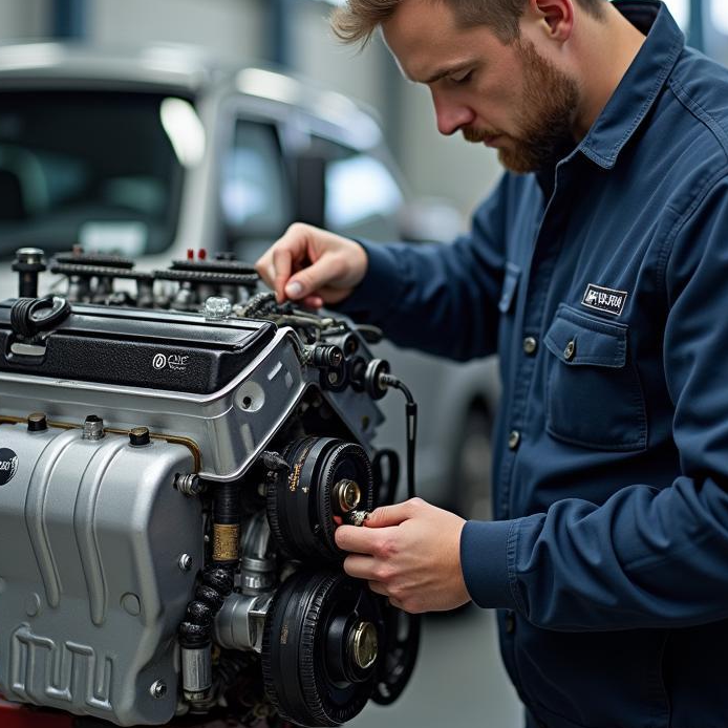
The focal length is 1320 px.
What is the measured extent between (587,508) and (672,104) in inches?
21.1

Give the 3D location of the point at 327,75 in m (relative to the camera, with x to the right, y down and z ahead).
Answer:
(-0.37, -2.92, 13.21)

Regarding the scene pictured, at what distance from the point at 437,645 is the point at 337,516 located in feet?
10.4

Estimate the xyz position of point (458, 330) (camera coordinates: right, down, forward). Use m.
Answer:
(0.17, -0.06, 2.29)

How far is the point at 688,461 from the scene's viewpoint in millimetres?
1419

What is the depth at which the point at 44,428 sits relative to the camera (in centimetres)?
172

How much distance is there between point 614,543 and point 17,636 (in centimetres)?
78

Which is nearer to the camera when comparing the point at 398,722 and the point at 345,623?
the point at 345,623

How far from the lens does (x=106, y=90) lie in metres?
3.92

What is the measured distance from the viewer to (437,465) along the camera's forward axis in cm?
470

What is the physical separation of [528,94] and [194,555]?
0.73 m

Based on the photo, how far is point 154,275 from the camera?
80.4 inches

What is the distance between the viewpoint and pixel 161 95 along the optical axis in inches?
153

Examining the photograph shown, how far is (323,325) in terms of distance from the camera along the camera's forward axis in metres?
1.83

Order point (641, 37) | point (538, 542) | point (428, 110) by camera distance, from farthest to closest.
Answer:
point (428, 110) > point (641, 37) > point (538, 542)

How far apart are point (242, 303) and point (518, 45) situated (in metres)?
0.57

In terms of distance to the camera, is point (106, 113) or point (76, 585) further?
point (106, 113)

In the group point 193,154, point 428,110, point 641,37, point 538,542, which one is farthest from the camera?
point 428,110

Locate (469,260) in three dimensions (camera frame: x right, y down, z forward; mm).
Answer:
(185, -181, 2299)

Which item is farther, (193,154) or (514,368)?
(193,154)

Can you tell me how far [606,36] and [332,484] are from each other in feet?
2.29

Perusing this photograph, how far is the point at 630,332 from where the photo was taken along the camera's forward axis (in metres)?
1.58

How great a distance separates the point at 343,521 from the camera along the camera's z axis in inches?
64.7
